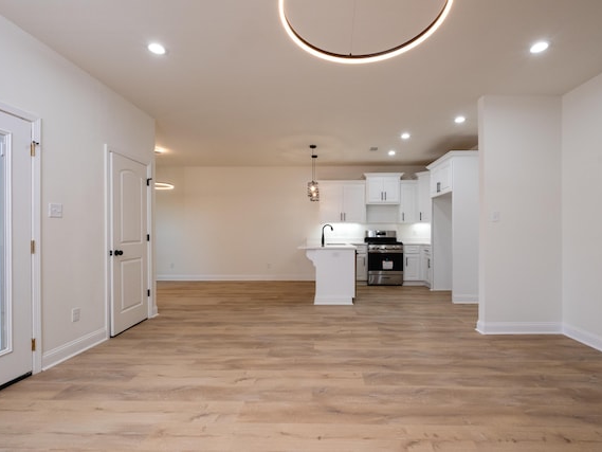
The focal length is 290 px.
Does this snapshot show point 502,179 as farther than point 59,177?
Yes

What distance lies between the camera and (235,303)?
4903 millimetres

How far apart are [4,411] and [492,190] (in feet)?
15.6

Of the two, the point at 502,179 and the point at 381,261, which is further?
the point at 381,261

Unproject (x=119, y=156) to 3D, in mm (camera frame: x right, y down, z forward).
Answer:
(-2137, -825, 3462)

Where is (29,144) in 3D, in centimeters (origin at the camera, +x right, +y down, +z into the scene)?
(-223, -67, 244)

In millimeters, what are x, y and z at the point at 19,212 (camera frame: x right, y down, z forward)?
(-2232, -110, 2361)

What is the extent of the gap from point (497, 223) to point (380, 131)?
7.29ft

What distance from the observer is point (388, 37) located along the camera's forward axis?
7.64 ft

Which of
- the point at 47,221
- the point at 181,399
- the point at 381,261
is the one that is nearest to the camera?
the point at 181,399

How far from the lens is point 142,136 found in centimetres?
390

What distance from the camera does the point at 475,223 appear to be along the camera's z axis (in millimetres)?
4740

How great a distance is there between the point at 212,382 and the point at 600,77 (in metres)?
4.70

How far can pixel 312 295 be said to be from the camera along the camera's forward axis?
17.7 ft

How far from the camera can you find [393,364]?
258 cm

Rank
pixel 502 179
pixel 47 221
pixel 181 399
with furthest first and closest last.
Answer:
1. pixel 502 179
2. pixel 47 221
3. pixel 181 399

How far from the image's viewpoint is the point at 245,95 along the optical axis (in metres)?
3.38

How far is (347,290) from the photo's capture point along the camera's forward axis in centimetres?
482

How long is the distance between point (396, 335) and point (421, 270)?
3.36m

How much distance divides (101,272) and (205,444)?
2377 mm

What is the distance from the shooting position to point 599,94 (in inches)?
112

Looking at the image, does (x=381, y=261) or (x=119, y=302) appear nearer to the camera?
(x=119, y=302)

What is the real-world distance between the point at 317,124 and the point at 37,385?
4.11 meters
